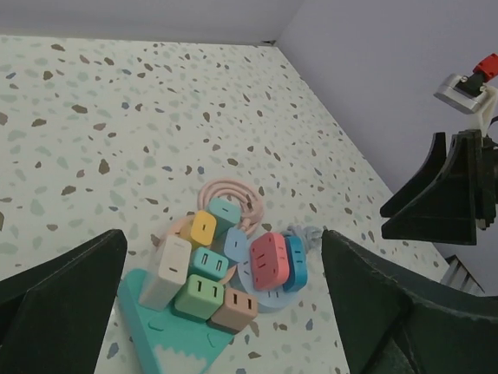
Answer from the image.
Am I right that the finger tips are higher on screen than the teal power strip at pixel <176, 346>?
Yes.
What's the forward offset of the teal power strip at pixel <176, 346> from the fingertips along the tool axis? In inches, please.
Approximately 0.7 in.
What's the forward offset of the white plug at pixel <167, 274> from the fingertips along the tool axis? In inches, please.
Approximately 2.6 in.
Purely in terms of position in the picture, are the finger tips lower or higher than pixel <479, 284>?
The finger tips are higher in the picture.
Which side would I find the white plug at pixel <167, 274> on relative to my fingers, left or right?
Should be left.
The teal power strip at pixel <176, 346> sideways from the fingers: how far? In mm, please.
That's 55 mm left.
